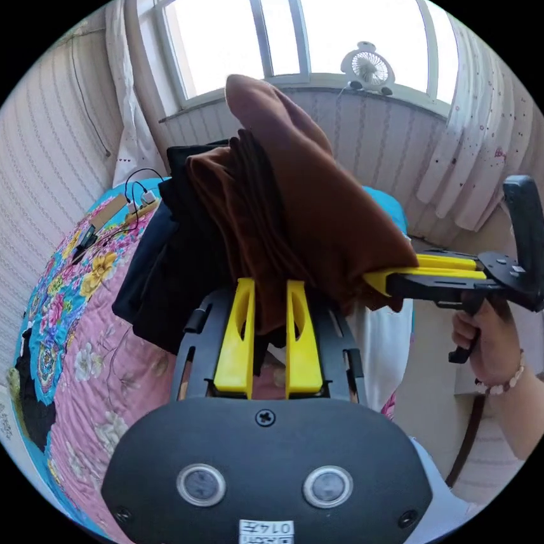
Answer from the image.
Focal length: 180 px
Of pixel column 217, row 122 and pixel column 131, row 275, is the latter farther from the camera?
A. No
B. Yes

A

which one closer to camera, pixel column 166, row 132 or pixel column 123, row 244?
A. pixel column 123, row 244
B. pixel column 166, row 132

A

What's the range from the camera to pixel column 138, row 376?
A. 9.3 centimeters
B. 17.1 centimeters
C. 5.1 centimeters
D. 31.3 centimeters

D

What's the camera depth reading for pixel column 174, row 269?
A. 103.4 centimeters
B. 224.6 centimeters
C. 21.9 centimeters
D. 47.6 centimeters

C

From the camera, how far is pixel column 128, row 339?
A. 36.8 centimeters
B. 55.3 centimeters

A

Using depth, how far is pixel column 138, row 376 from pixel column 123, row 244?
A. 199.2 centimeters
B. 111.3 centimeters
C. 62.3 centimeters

C

